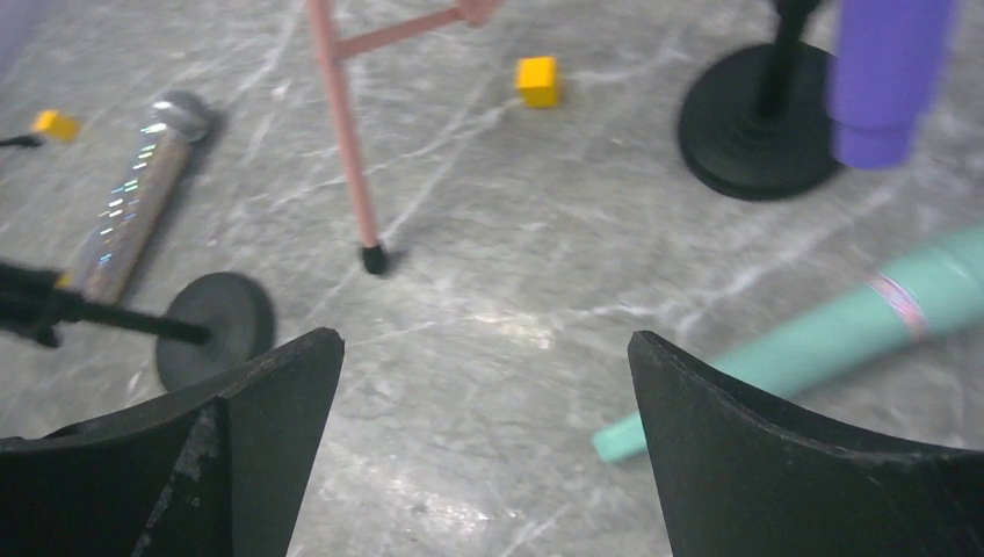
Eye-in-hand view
the mint-green microphone camera range ... 24.1 centimeters.
the stand leg at (356, 174) fingertip range ... 22.0 centimeters.
the mint-green microphone left or right of hand ... Right.
